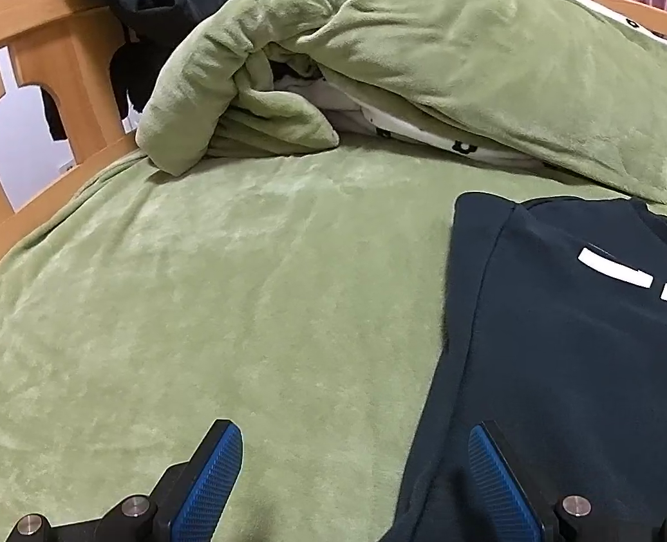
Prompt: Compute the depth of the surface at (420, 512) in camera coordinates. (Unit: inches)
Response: 4.7

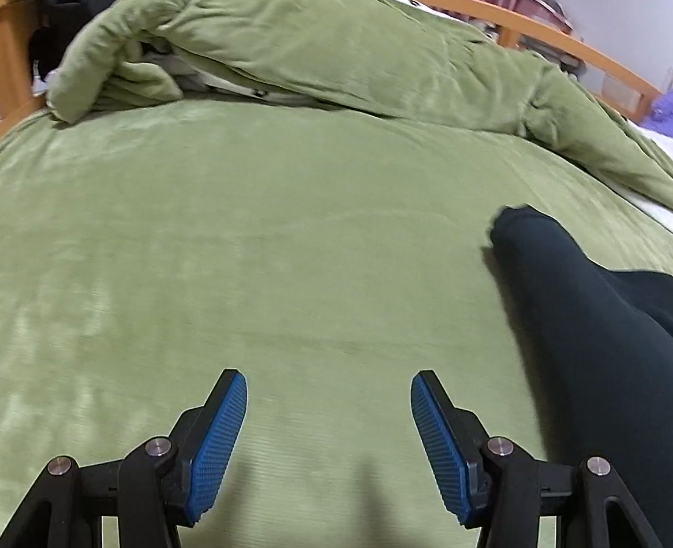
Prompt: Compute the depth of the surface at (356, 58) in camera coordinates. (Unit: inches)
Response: 20.5

